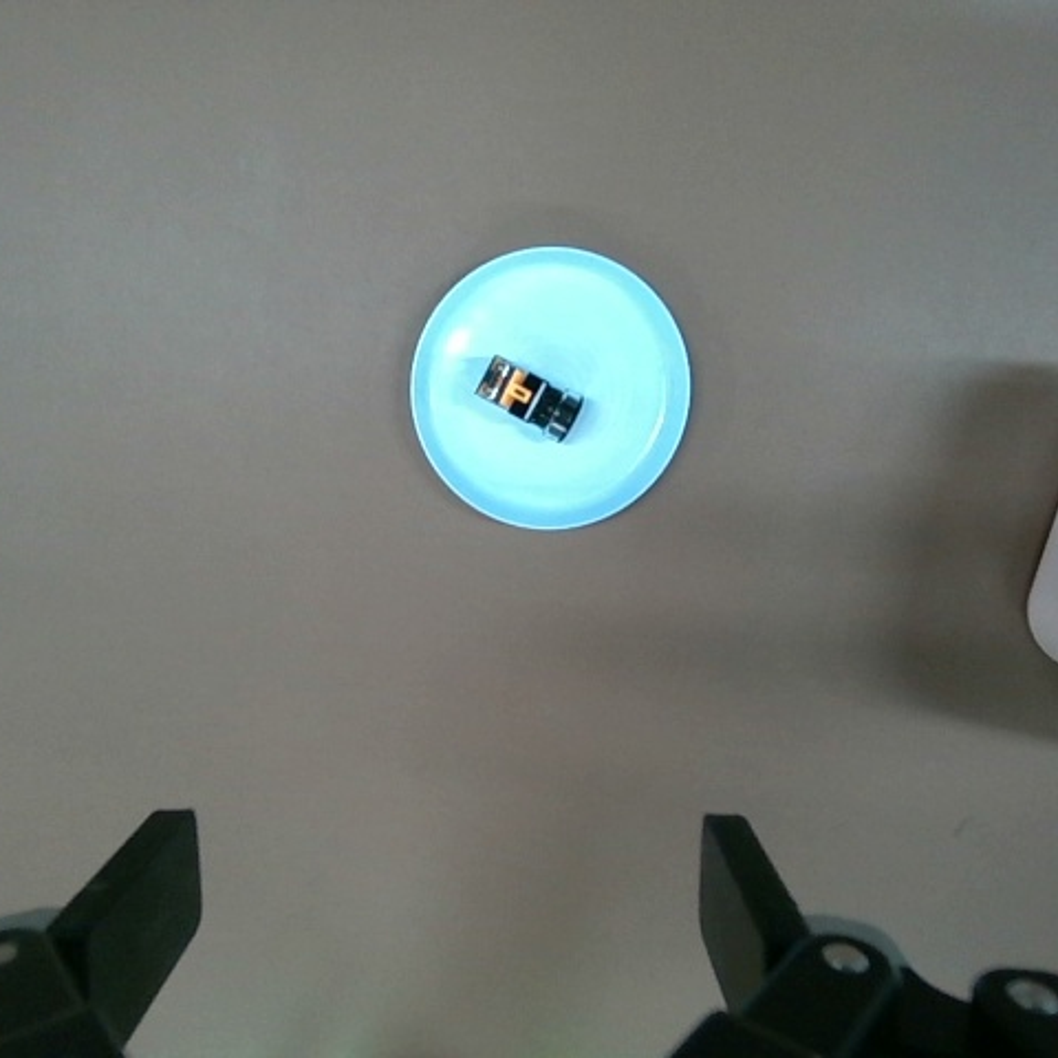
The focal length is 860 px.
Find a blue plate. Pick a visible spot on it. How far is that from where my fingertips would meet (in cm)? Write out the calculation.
Where the fingertips would meet: at (449, 861), depth ≈ 16.4 cm
Blue plate: at (567, 314), depth ≈ 57.2 cm
Forward = object depth − fingertip depth = 57.2 − 16.4 = 40.8 cm
Right of the fingertips ≈ 5.4 cm
Down from the fingertips ≈ -21.2 cm
Distance = √(forward² + right² + down²) = √(40.8² + 5.4² + (-21.2)²) = 46.3 cm
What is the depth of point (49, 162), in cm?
56.7
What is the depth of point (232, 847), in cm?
65.2
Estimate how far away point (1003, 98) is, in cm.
54.9
